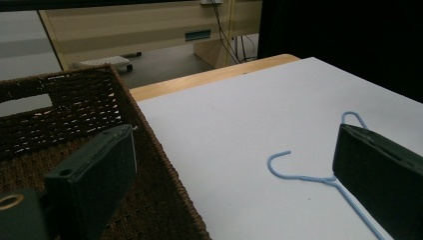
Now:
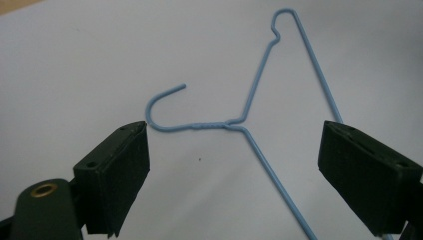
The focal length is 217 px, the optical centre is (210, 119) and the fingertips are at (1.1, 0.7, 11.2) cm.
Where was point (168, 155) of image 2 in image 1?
[287, 193]
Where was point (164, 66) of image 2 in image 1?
[274, 137]
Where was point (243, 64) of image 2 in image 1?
[328, 143]
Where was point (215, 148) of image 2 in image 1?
[319, 194]
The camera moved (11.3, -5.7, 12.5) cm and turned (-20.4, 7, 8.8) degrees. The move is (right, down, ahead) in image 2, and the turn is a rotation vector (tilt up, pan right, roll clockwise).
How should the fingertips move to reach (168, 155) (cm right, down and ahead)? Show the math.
In image 1: (287, 193)
Lens distortion: small
With the camera's turn undone = (287, 193) rotated by (20.4, -7, -8.8) degrees = (259, 103)
Shift in x = 259 − 168 = 91 px
Pixels from centre = 259 − 210 = 49 px
Depth = (focal length × move right − pixels from centre × move ahead) / shift = (217 × 11.3 − 49 × 12.5) / 91 = (2452.1 − 612.5) / 91 = 1839.6 / 91 = 20.2 cm
Right of the camera = (x − centre x) × depth / focal length = (168 − 210) × 20.2 / 217 = -3.9 cm
Down from the camera = (y − centre y) × depth / focal length = (155 − 119) × 20.2 / 217 = 3.4 cm
Offset = (right, down, depth) − fingertips = (-3.9, 3.4, 20.2) − (1.1, 0.7, 11.2) = (-5.0, 2.7, 9.0) cm
Between the fingers? no
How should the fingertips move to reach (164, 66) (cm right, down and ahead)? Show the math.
In image 1: (274, 137)
Lens distortion: small
With the camera's turn undone = (274, 137) rotated by (20.4, -7, -8.8) degrees = (244, 51)
Shift in x = 244 − 164 = 80 px
Pixels from centre = 244 − 210 = 34 px
Depth = (focal length × move right − pixels from centre × move ahead) / shift = (217 × 11.3 − 34 × 12.5) / 80 = (2452.1 − 425) / 80 = 2027.1 / 80 = 25.3 cm
Right of the camera = (x − centre x) × depth / focal length = (164 − 210) × 25.3 / 217 = -5.4 cm
Down from the camera = (y − centre y) × depth / focal length = (66 − 119) × 25.3 / 217 = -6.2 cm
Offset = (right, down, depth) − fingertips = (-5.4, -6.2, 25.3) − (1.1, 0.7, 11.2) = (-6.5, -6.9, 14.1) cm
Between the fingers? no
